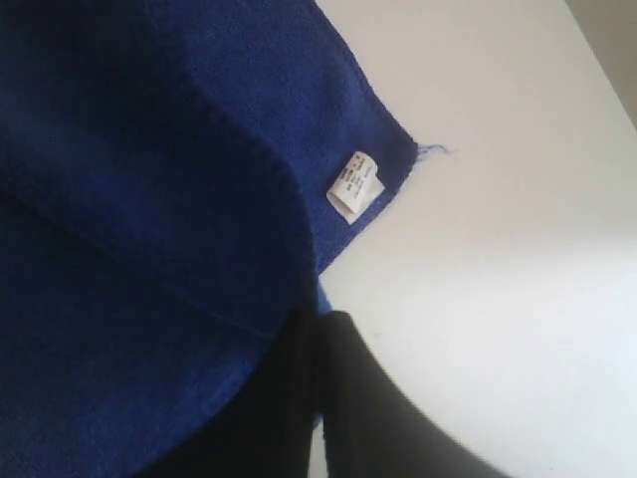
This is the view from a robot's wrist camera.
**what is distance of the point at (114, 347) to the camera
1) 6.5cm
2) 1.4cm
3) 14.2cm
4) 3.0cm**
3) 14.2cm

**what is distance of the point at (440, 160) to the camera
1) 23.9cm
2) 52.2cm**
1) 23.9cm

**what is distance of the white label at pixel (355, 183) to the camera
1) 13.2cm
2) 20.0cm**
2) 20.0cm

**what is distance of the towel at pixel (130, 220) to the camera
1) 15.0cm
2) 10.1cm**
1) 15.0cm

